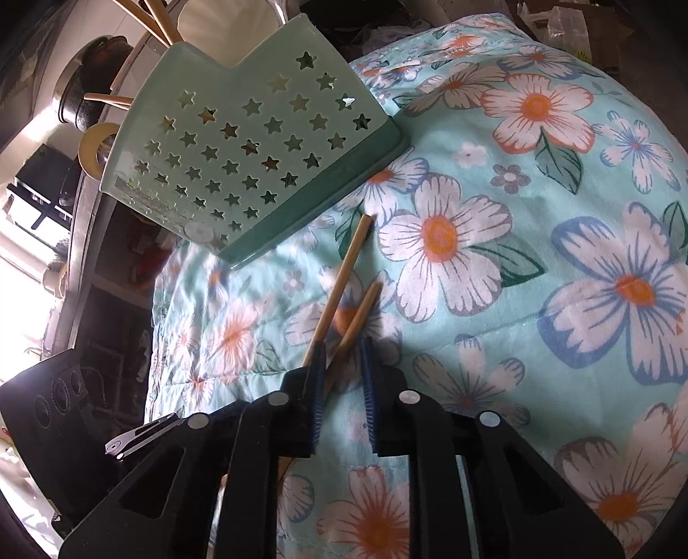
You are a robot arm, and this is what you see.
The spot at pixel [474, 355] and the spot at pixel [350, 181]: which one is nearer to the camera? Reply in plain English.
The spot at pixel [474, 355] is the nearer one.
What depth does the camera see the spot at pixel [178, 333] at? Give it in mm. Reply in plain English.
Roughly 255 mm.
what is distance of the spot at pixel [462, 305] to the camera
Give it in mm. Reply in plain English.
Its depth is about 97 mm.
Give me the range from the camera to the spot at pixel [423, 182]. Give it in mm. Reply in plain English.
122 mm or so.
